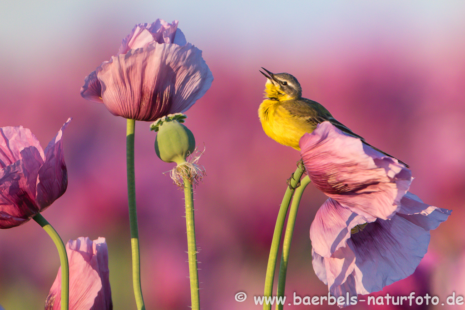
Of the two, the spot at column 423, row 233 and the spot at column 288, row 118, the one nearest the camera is the spot at column 423, row 233.
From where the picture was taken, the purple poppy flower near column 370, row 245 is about 49 cm away.
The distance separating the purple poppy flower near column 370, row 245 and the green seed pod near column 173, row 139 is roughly 17 cm.
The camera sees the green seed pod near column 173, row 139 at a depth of 45 cm.
